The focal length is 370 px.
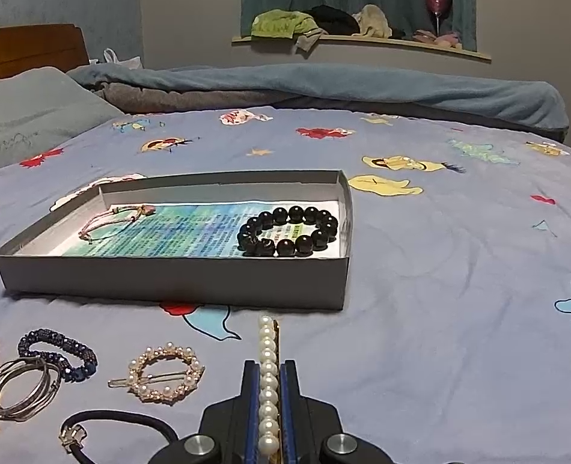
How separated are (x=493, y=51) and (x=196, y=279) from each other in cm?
244.4

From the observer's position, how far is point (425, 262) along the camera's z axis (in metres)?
0.270

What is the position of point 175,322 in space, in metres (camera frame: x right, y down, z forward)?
(-0.068, 0.055, 0.217)

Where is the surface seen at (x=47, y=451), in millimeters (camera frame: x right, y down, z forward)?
(-110, 98, 122)

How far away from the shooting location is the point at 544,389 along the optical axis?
0.480 feet

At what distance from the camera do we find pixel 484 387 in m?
0.153

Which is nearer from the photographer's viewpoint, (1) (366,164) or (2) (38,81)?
(1) (366,164)

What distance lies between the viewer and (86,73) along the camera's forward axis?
4.223 feet

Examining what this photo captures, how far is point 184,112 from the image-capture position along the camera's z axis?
1.125m

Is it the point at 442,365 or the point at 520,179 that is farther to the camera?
the point at 520,179

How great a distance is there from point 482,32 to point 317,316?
2.415 meters

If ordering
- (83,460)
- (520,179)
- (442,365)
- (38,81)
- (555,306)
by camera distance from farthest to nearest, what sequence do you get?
(38,81), (520,179), (555,306), (442,365), (83,460)

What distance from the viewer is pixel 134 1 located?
2.031m

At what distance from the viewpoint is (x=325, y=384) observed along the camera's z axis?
0.165m

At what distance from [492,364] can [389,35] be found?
97.01 inches

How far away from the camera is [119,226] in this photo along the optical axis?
14.59 inches

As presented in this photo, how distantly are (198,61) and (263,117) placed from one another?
1632mm

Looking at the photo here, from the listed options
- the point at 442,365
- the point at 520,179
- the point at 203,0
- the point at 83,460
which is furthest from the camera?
the point at 203,0

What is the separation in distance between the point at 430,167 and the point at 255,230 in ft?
1.134

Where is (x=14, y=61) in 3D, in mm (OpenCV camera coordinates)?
(-1131, -794, 1153)

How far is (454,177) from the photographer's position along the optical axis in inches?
19.14

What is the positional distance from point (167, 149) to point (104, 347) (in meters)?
0.575
